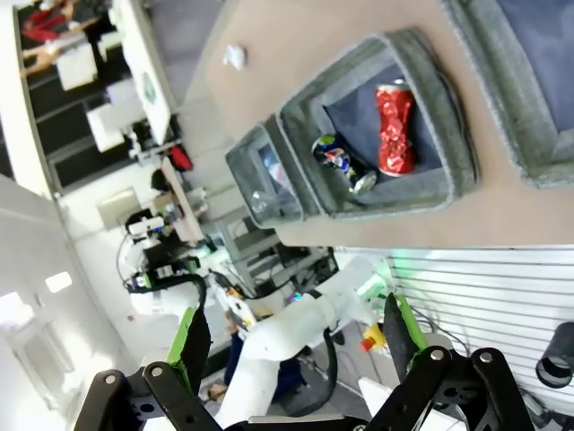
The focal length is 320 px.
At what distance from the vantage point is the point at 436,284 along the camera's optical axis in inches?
27.82

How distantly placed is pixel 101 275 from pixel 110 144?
2.284m

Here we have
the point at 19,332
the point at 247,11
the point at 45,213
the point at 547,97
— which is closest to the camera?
the point at 547,97

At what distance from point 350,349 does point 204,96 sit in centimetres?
329.8

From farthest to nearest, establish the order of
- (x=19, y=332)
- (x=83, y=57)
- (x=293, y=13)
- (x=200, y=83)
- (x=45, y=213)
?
(x=83, y=57), (x=45, y=213), (x=200, y=83), (x=19, y=332), (x=293, y=13)

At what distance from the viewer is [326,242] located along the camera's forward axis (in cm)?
78.3

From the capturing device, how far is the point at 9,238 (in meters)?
2.481

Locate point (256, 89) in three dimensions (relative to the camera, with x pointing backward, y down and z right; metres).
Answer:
(-0.734, -0.318, -0.066)

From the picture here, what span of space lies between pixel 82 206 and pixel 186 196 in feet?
13.455

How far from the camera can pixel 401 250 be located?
2.539 ft

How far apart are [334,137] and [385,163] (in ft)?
0.423

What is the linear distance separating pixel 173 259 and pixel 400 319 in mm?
635

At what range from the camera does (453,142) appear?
33.3cm

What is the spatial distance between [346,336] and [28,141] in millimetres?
5866

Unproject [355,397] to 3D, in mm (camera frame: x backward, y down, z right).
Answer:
(-3884, 2312, 941)

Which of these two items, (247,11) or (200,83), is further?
(200,83)

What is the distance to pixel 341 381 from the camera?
398.2cm

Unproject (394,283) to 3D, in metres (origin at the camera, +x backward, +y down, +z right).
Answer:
(-0.843, 0.161, 0.294)

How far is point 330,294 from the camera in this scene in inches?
33.26

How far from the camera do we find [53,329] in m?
2.558

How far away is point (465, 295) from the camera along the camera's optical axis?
2.092ft

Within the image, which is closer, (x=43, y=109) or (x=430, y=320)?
(x=430, y=320)

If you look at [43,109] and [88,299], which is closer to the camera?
[88,299]
